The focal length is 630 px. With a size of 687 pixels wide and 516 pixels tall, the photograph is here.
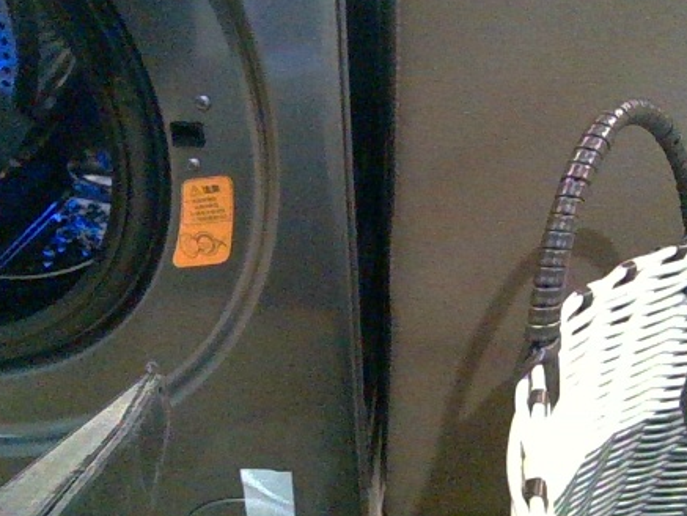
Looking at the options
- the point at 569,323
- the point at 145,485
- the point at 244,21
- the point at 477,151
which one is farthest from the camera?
the point at 477,151

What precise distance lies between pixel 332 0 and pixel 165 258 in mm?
182

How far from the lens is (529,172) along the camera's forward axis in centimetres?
35.1

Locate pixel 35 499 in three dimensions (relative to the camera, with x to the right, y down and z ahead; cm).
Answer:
(-3.4, 2.7, 7.0)

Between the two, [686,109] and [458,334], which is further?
[458,334]

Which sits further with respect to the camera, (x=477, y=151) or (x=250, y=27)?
(x=477, y=151)

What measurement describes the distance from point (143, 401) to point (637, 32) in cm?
30.7

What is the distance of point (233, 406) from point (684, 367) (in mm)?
282

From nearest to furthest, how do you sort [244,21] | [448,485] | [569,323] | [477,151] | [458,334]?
1. [569,323]
2. [244,21]
3. [477,151]
4. [458,334]
5. [448,485]

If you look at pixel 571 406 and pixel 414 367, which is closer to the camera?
pixel 571 406

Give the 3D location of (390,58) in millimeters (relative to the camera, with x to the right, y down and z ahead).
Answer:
(25, -107, 334)

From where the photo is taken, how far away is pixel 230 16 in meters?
0.302

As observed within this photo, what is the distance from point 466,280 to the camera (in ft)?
1.299

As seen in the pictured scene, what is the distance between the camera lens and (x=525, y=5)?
30.4cm

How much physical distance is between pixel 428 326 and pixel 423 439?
4.40 inches

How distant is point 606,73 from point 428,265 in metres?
0.150

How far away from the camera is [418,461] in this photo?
19.52 inches

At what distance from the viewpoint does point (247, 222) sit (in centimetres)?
36.1

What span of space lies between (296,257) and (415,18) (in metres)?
0.148

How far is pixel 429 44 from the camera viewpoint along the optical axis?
0.321 metres

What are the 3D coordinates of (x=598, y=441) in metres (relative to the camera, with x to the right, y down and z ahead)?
(0.136, 0.097, 0.331)

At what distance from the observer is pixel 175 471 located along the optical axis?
0.476m

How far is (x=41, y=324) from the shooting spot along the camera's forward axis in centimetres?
43.2
